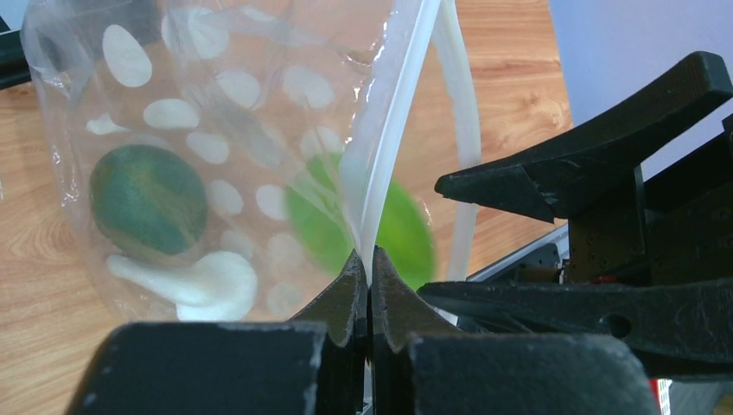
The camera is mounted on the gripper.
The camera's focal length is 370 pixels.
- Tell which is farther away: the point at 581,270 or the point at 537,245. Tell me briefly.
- The point at 537,245.
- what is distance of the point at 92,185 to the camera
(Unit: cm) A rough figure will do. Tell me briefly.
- Roughly 26 centimetres.
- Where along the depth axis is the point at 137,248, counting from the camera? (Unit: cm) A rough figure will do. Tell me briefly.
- It's 27 centimetres away.
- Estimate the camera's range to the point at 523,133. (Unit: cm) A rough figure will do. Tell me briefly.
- The camera is 55 centimetres from the point at 523,133.
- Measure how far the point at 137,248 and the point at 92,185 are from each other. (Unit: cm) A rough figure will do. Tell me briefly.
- 5 centimetres or so.
